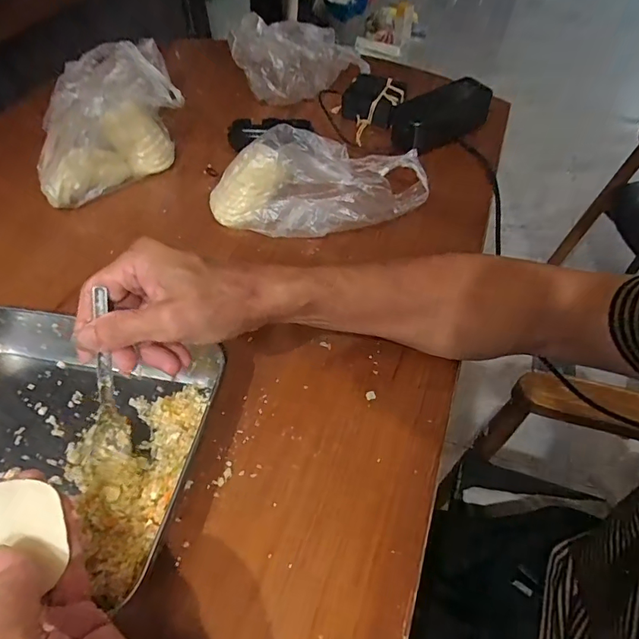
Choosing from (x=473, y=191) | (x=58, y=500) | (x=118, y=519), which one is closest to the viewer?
(x=58, y=500)

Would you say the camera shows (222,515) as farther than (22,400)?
No

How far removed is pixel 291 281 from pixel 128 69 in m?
0.374

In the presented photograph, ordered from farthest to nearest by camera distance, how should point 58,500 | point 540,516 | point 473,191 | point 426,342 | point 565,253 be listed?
point 565,253 → point 473,191 → point 540,516 → point 426,342 → point 58,500

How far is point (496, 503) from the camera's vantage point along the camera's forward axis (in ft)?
2.101

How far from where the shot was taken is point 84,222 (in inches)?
22.18

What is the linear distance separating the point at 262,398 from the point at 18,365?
0.225 meters

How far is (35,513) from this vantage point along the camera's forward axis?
0.236 meters

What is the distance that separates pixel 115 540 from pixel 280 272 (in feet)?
0.684

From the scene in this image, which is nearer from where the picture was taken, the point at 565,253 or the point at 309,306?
the point at 309,306

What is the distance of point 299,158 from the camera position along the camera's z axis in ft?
1.614

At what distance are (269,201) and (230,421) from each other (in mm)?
258

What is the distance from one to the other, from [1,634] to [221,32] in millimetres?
1712

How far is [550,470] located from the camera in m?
1.211

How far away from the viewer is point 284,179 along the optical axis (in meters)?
0.493

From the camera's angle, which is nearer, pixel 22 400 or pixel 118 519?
pixel 118 519

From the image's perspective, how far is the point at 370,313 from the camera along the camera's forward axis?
1.084ft

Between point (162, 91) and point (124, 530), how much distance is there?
1.536 ft

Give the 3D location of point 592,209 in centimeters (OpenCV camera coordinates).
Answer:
(80.7, -32.5, 129.3)

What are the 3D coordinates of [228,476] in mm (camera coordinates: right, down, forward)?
(-69, 119, 331)

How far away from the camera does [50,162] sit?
19.59 inches

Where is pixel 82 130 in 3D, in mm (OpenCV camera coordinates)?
(-261, -208, 482)

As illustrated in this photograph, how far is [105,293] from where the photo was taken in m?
0.285
